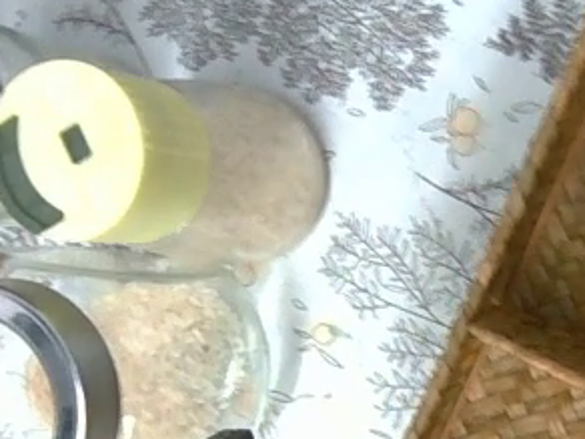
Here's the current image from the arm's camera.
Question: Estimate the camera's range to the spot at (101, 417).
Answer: Close to 24.4 cm.

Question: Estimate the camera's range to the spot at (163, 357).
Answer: Close to 27.2 cm.

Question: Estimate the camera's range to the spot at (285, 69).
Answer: Close to 33.5 cm.

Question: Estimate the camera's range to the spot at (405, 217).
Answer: Close to 31.5 cm.

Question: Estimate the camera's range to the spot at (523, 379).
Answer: Close to 29.3 cm.

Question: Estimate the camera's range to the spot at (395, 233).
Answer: Close to 31.6 cm.

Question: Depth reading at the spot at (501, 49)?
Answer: 30.2 cm from the camera.

